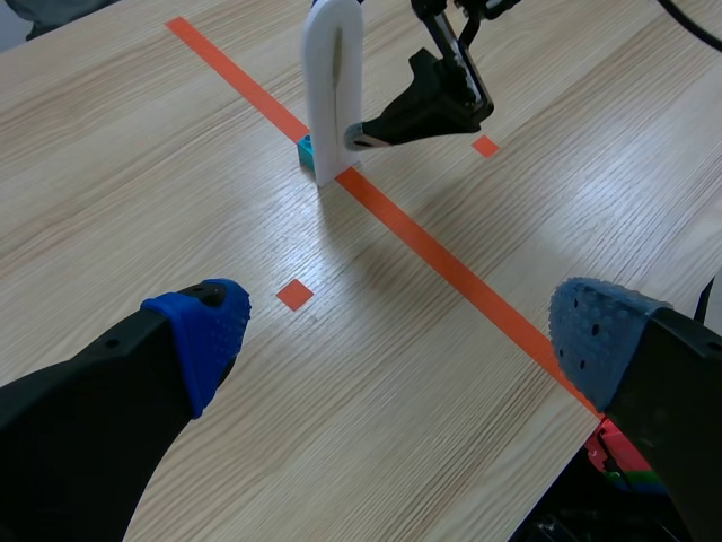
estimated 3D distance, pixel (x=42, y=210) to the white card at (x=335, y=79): 0.262 metres.
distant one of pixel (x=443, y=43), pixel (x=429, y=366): Pixel (x=429, y=366).
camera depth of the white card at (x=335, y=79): 0.282 metres.
